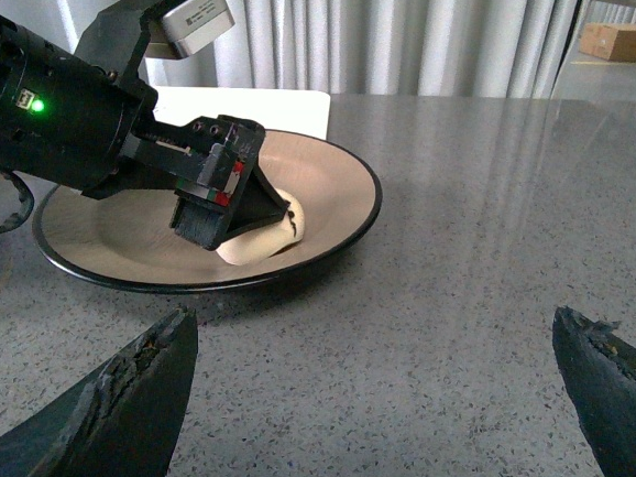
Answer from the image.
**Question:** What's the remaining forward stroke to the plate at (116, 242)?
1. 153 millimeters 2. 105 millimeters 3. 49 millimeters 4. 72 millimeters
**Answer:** 1

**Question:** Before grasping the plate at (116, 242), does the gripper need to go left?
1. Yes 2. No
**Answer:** 1

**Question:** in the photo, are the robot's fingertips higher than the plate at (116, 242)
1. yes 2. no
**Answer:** 2

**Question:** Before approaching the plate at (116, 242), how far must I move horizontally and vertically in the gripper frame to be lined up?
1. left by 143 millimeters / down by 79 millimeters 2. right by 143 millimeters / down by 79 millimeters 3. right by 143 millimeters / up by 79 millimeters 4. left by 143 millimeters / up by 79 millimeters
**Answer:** 1

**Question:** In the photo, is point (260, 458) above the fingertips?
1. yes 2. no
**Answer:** 2

